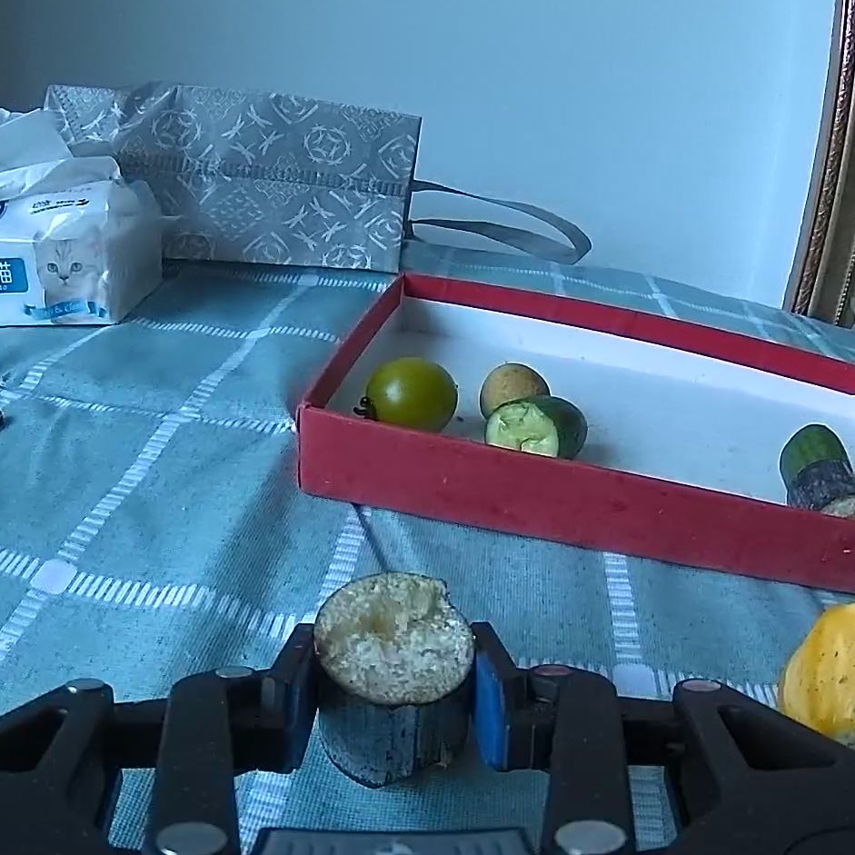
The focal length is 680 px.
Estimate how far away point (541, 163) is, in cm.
68.5
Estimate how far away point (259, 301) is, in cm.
41.7
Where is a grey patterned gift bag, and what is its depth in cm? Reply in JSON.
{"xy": [255, 175], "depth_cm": 44.9}
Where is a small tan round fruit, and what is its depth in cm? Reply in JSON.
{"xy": [514, 389], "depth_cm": 27.3}
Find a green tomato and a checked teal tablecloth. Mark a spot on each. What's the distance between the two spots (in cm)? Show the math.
Green tomato: pixel (412, 393), depth ≈ 26.0 cm
Checked teal tablecloth: pixel (83, 452), depth ≈ 25.5 cm
Gap across the image ≈ 13.4 cm
Depth gap = 26.0 - 25.5 = 0.5 cm
Distance = √(gap across the image² + depth gap²) = √(13.4² + 0.5²) = 13.4 cm
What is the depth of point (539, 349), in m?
0.378
